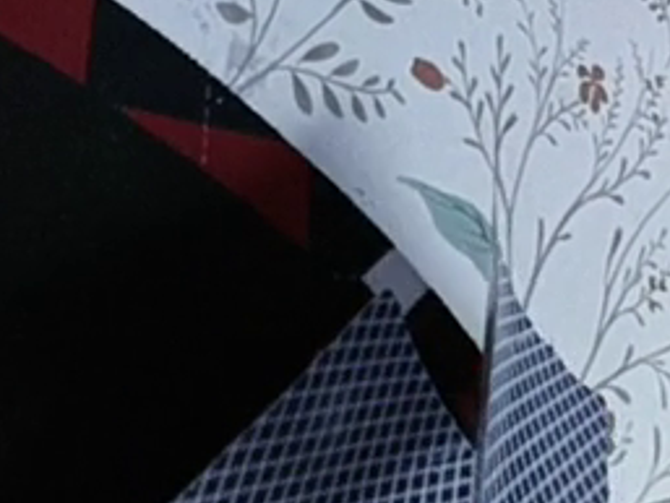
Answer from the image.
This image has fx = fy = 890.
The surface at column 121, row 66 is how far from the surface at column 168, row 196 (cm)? 2.1
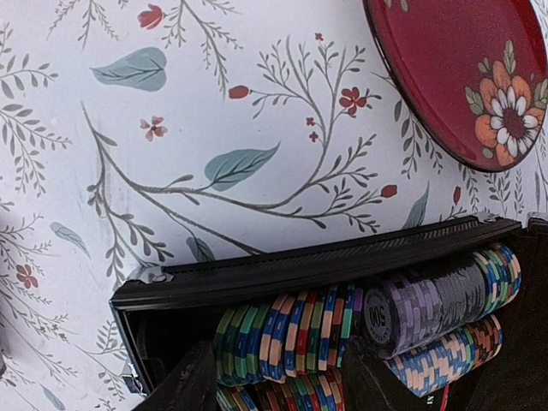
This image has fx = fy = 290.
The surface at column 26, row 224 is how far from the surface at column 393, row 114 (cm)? 18.5
